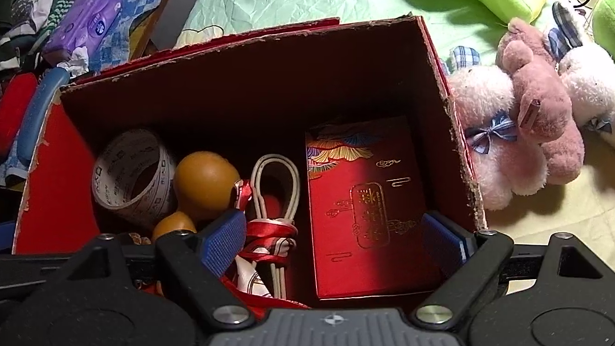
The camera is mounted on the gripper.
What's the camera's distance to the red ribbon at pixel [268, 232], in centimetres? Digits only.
22.8
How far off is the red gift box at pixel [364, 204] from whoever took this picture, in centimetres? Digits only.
23.2
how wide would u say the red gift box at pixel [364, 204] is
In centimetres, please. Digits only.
7.9
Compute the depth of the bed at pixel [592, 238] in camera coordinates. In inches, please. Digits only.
9.0
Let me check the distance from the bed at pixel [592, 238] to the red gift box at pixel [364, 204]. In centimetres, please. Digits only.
20.9
